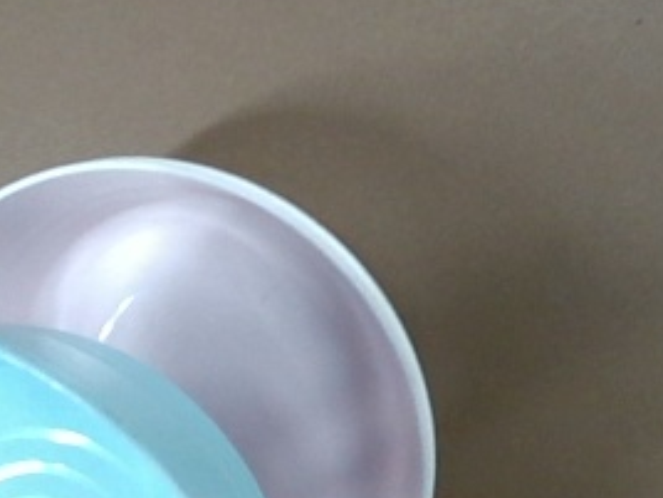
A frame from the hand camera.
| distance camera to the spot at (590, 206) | 22 centimetres |
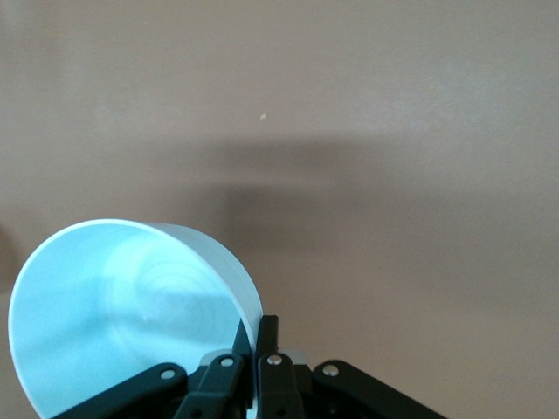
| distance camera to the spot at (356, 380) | 10 centimetres |
